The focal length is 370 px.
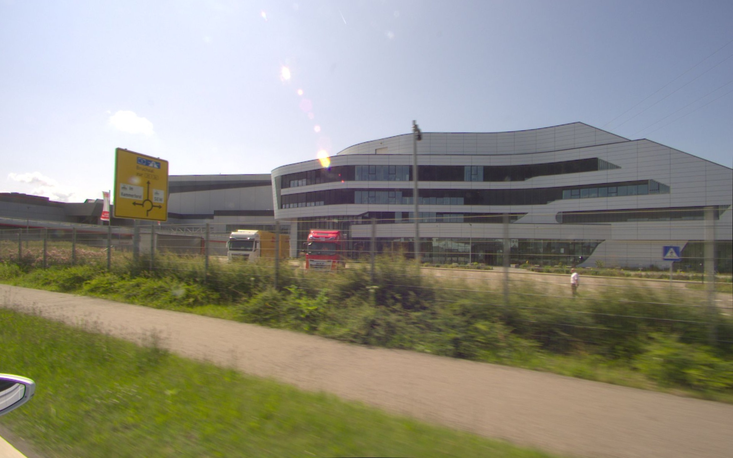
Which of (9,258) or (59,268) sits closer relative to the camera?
(59,268)

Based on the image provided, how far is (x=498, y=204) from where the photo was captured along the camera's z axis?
217ft

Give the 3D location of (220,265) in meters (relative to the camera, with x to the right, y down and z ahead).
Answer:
(-3.88, 0.75, 9.93)

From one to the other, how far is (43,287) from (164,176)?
5.17 meters

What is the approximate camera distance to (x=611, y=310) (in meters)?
5.44

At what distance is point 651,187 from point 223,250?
64296 millimetres

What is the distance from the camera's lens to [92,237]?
1308 cm

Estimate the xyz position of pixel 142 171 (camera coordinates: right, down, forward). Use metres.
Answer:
(-8.13, -2.27, 13.60)

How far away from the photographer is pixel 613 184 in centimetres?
5776

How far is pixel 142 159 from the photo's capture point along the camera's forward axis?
13.6 metres

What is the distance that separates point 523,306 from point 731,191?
6300cm

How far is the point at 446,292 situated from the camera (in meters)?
7.00

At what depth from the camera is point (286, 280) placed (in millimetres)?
8535

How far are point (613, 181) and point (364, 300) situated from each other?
6379 centimetres

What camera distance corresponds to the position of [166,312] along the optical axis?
8.17 metres

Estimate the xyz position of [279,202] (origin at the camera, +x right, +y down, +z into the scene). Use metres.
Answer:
(-18.41, -6.73, 79.08)

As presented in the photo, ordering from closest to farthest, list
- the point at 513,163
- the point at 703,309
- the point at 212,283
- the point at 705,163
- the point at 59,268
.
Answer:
the point at 703,309, the point at 212,283, the point at 59,268, the point at 705,163, the point at 513,163

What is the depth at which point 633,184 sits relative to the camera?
184ft

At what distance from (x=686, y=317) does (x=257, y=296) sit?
7.81 m

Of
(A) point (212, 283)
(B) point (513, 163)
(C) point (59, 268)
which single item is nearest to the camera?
(A) point (212, 283)

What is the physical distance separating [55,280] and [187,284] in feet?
22.6

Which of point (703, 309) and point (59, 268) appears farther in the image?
point (59, 268)
